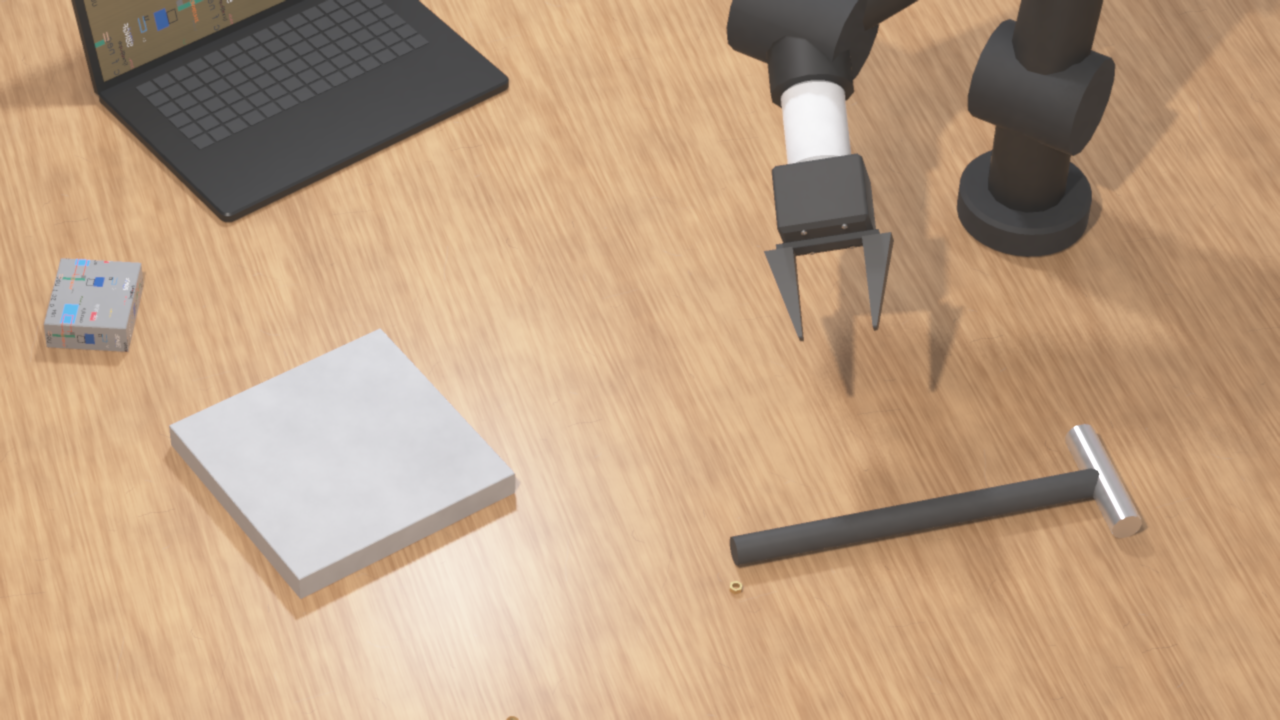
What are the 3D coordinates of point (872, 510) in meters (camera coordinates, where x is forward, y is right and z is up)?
(2.751, 0.194, -0.126)

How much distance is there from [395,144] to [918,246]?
0.501m

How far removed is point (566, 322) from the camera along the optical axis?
2.934 m

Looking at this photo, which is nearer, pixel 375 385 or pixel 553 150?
pixel 375 385

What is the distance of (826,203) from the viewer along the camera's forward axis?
2.711 metres

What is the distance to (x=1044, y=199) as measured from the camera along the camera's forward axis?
9.827 feet

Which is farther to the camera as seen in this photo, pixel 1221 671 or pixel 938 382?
pixel 938 382

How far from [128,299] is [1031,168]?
0.814m

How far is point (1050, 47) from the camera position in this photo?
113.50 inches

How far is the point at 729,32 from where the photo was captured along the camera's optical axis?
2.799 metres

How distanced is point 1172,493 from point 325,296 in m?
0.768

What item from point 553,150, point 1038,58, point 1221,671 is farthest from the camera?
point 553,150

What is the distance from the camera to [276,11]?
3.210 m

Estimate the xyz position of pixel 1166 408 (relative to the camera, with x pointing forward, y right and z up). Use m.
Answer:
(2.880, 0.461, -0.042)

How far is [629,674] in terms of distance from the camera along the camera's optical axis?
8.687 feet

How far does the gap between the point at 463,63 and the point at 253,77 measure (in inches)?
7.92

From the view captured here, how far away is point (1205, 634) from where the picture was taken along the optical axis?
2.697m
